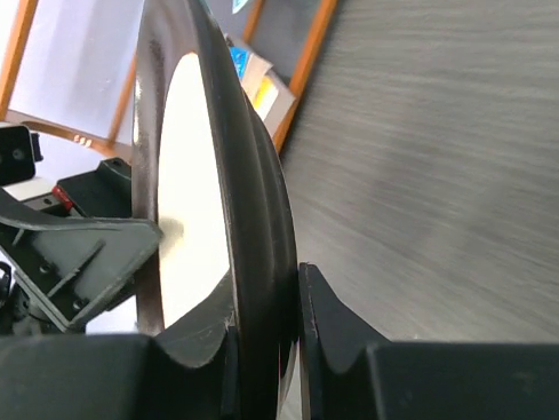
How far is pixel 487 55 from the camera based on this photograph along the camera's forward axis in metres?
0.354

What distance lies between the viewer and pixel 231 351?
0.077m

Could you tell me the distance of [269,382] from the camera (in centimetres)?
9.4

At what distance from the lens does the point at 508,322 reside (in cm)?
29.6

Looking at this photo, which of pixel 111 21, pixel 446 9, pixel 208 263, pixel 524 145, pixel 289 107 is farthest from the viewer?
pixel 111 21

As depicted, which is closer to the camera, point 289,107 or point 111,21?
point 289,107

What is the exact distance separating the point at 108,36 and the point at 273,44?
22.2 cm

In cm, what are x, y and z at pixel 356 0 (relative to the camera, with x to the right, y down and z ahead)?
(8.5, -23.2, 49.8)

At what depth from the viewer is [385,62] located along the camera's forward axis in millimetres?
441

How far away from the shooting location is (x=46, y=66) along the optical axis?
58.9cm

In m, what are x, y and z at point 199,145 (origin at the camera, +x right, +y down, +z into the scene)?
(-0.035, -0.028, 0.199)

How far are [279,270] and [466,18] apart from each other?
0.360 metres

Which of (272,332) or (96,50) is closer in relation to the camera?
(272,332)

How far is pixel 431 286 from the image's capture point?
348 millimetres

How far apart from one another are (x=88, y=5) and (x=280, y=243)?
0.601 meters

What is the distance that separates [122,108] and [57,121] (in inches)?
4.16

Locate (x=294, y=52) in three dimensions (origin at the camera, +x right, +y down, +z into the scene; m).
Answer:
(0.019, -0.198, 0.564)

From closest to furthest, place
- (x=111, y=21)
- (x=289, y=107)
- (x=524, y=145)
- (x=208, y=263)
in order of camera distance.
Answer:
(x=208, y=263) < (x=524, y=145) < (x=289, y=107) < (x=111, y=21)

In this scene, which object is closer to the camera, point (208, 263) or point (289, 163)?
point (208, 263)

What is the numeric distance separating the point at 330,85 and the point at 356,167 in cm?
11.5

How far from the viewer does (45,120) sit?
0.561 meters

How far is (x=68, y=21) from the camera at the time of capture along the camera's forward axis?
0.582 meters

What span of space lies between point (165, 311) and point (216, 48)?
177 millimetres
